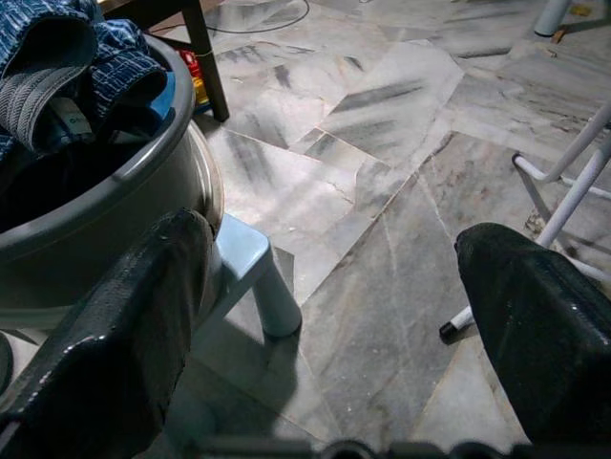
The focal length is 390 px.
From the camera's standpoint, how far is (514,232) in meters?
0.088

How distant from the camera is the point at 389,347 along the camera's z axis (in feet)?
2.552

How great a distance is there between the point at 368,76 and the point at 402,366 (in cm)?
100.3

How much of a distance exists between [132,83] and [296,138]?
898mm

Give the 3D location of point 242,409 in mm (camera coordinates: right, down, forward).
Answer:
(-120, 345, 727)

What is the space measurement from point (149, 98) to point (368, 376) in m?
0.636

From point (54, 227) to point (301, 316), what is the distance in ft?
1.992

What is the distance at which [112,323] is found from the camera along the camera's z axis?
0.059 metres

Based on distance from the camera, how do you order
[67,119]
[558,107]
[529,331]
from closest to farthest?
1. [529,331]
2. [67,119]
3. [558,107]

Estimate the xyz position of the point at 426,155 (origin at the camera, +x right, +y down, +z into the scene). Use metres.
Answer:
(0.342, -0.201, 1.098)

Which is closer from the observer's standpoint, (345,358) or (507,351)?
(507,351)

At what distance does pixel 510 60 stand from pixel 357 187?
84.4 centimetres

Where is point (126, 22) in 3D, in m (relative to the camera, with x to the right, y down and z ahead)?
(-0.150, -0.171, 0.323)

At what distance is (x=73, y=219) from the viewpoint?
26.0 cm

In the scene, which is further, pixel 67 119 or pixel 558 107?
pixel 558 107

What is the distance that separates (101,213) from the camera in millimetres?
272

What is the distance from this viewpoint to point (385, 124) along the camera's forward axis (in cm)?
118.9

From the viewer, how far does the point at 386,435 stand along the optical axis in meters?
0.686

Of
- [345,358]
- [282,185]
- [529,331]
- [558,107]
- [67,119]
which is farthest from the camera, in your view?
[558,107]

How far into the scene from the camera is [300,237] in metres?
0.946

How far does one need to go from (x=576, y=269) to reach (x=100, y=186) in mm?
285

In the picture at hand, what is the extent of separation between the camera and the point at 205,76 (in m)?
1.144

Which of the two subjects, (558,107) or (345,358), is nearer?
(345,358)
